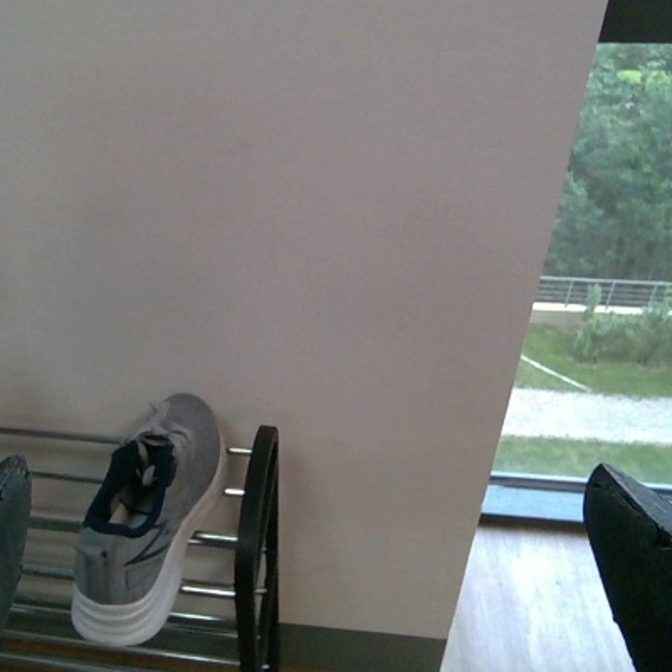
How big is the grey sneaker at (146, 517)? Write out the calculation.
Physical span ≈ 23.1 cm
Endpoints: (94, 640), (198, 399)
Span in the image = √((198 - 94)² + (640 - 399)²) = 262 px
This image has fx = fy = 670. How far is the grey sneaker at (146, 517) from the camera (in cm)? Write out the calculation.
Depth = focal length · physical span / span in the image = 670 · 23.1 / 262 = 59.1 cm
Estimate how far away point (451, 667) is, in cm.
92.9
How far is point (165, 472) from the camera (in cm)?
56.5
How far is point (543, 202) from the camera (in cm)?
53.8
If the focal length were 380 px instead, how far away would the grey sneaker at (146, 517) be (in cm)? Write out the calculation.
Depth = focal length · physical span / span in the image = 380 · 23.1 / 262 = 33.5 cm
